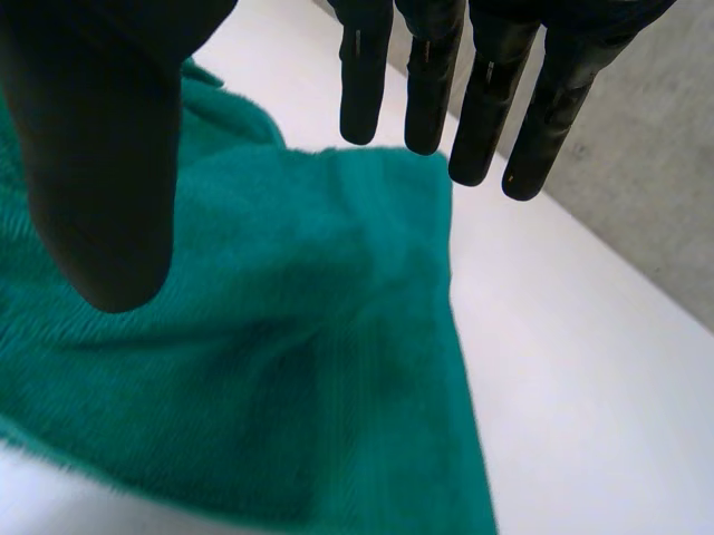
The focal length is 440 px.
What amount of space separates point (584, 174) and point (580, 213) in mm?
56

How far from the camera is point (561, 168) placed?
0.633 meters

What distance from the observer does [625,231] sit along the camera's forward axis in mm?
609

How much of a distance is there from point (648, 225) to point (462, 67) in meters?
0.352

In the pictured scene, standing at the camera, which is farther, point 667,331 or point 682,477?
point 667,331

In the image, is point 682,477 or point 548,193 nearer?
point 682,477

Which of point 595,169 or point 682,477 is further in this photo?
point 595,169

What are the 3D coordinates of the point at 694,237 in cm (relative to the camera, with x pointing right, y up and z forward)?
(44.3, 3.4, 56.4)

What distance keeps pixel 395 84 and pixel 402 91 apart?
0.073 feet

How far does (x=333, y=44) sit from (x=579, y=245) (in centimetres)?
46.7

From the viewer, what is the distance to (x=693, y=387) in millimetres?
434

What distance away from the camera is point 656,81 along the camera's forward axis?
0.540m

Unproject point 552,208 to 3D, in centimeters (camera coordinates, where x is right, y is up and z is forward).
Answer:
(28.5, 7.8, 62.6)

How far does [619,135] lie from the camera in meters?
0.579

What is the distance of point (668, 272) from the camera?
0.593 meters

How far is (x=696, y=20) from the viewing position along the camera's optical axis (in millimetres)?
502

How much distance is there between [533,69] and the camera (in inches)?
24.18

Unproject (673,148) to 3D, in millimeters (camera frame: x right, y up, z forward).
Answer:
(405, 146, 550)

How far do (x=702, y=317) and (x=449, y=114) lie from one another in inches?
18.03

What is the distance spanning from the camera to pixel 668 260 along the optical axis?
23.19 inches

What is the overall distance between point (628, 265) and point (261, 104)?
53.4cm
